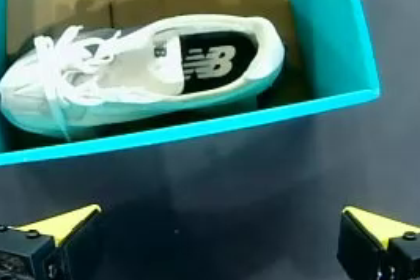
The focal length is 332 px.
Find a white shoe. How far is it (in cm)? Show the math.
Pixel: (144, 68)
Edges: (132, 29), (150, 118)
Apparent size = √((150 - 132)² + (118 - 29)²) = 91 px
Physical size ≈ 7.5 cm
Distance from the camera = focal length × physical size / apparent size = 332 × 7.5 / 91 = 27.4 cm
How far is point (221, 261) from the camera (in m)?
0.344
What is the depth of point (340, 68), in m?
0.283
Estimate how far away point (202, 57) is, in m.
0.312
